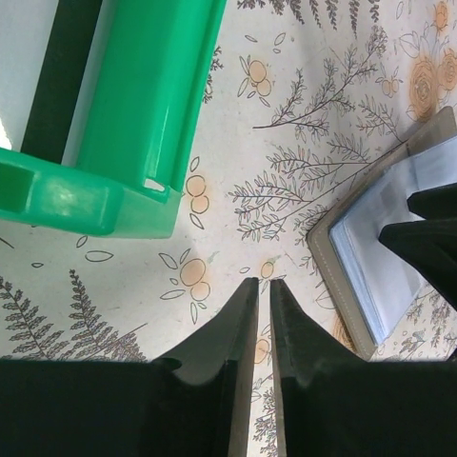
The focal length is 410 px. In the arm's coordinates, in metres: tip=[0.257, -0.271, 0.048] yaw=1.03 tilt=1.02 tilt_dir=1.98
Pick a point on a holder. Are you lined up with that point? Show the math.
Holder: at (369, 257)
Spot straight below the gripper: (202, 268)
Error right in the image: about 0.120 m
Error up in the image: about -0.008 m, after correcting for the viewing angle (in raw pixels, the point is above the landing spot)
Image right, in the arm's axes = (cos(yaw), sin(yaw)) = (cos(1.03), sin(1.03)) = (0.515, 0.857)
Image up, in the arm's axes = (-sin(yaw), cos(yaw)) = (-0.857, 0.515)
Move = error right * image right + error up * image up = 0.120 * (0.515, 0.857) + (-0.008) * (-0.857, 0.515) = (0.069, 0.099) m
New position = tip + move = (0.257, -0.271) + (0.069, 0.099) = (0.326, -0.172) m
Length of the move = sqrt(0.069^2 + 0.099^2) = 0.121 m
Lined up (within 0.02 m)? 0.121 >= 0.02, so no
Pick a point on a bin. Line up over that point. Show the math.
Bin: at (142, 95)
Spot straight below the gripper: (202, 268)
Error right in the image: about -0.045 m
Error up in the image: about 0.060 m
Image right, in the arm's axes = (cos(yaw), sin(yaw)) = (cos(1.03), sin(1.03)) = (0.515, 0.857)
Image up, in the arm's axes = (-sin(yaw), cos(yaw)) = (-0.857, 0.515)
Move = error right * image right + error up * image up = -0.045 * (0.515, 0.857) + 0.060 * (-0.857, 0.515) = (-0.075, -0.008) m
New position = tip + move = (0.257, -0.271) + (-0.075, -0.008) = (0.182, -0.279) m
Length of the move = sqrt((-0.075)^2 + (-0.008)^2) = 0.075 m
Lined up to begin with (within 0.02 m)? 0.075 >= 0.02, so no
